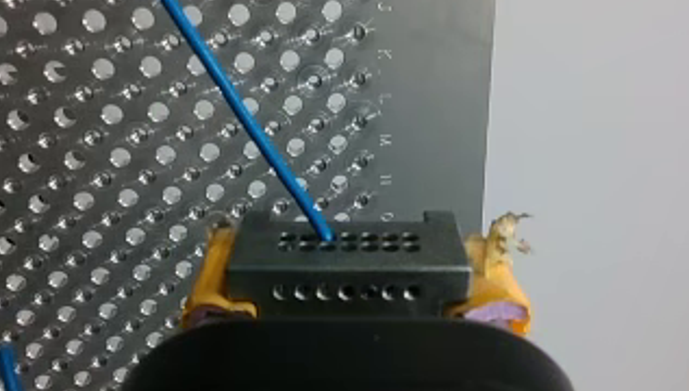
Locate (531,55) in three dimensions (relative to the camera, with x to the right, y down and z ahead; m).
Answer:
(0.115, -0.086, 0.406)

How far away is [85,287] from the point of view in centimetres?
33.4

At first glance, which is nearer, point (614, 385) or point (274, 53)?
point (274, 53)

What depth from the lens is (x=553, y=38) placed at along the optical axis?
15.85 inches

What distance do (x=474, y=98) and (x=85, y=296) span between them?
22.0cm

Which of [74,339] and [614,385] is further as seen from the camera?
[614,385]

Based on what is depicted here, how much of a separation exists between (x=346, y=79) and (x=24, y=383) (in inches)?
9.32

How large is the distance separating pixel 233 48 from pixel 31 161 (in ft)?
0.355

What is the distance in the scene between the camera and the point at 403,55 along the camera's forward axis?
0.998ft

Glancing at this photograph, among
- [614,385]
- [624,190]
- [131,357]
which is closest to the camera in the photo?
[131,357]

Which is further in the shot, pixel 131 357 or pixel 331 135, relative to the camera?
pixel 131 357

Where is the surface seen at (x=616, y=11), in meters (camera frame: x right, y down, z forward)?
(0.164, -0.111, 0.400)

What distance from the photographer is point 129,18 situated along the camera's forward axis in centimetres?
28.7

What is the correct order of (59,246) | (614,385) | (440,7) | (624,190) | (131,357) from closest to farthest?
(440,7), (59,246), (131,357), (624,190), (614,385)

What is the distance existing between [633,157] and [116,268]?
0.331 m

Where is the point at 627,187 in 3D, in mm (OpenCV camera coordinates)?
(192, -5, 444)

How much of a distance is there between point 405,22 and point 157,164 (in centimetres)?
13.3

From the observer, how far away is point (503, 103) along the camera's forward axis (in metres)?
0.416

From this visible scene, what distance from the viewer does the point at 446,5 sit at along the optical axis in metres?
0.297

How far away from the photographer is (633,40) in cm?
40.8

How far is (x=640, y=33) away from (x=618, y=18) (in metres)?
0.018

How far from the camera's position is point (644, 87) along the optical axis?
0.420 meters

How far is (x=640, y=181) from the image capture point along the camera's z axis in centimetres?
44.3
